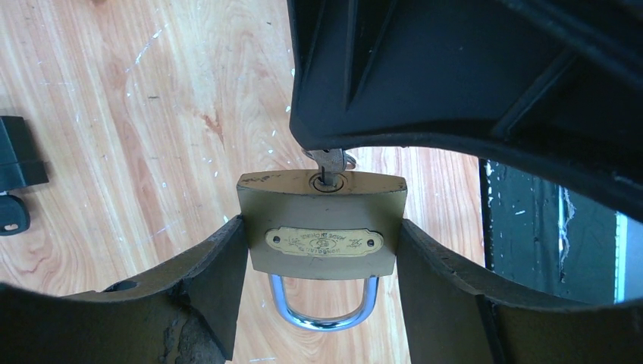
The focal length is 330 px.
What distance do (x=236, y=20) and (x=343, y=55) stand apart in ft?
0.61

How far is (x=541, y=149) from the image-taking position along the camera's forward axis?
1.82 inches

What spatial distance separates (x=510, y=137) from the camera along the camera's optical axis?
0.164 ft

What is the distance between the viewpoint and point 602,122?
0.140ft

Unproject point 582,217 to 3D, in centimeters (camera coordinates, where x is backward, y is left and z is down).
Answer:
(-28.9, -22.7, 2.9)

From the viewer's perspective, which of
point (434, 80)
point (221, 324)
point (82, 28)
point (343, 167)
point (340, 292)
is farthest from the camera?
point (340, 292)

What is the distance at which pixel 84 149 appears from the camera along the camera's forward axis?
0.784 feet

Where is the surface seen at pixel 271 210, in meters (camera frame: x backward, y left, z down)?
(-0.131, 0.022, 0.010)

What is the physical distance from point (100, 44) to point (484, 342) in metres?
0.28

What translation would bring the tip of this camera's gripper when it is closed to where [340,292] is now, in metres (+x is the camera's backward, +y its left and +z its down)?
(-0.135, -0.013, 0.076)

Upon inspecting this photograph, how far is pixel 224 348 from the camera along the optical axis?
10.2cm

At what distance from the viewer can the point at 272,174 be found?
0.13 m

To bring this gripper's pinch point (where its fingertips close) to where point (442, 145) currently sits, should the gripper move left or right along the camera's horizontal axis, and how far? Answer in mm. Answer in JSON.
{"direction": "right", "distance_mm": 23}

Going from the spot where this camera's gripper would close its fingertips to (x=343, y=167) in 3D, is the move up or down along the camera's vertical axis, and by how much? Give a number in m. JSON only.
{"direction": "up", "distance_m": 0.024}

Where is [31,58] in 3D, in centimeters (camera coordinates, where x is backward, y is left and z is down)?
(-22.3, 20.4, -8.7)

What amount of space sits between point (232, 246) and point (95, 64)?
204 millimetres

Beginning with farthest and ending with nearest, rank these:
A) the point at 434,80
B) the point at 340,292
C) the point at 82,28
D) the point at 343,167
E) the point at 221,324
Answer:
1. the point at 340,292
2. the point at 82,28
3. the point at 343,167
4. the point at 221,324
5. the point at 434,80

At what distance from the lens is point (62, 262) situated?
0.836 feet

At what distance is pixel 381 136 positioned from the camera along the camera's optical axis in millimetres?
77

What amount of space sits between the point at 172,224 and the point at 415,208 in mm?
197

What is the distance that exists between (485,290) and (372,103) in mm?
50

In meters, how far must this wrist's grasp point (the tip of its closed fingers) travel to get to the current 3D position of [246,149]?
0.13

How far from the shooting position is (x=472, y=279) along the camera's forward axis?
81 mm

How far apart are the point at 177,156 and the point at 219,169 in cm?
3.2

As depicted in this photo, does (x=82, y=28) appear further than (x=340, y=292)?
No

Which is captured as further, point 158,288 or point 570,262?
point 570,262

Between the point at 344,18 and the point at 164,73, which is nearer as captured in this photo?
the point at 344,18
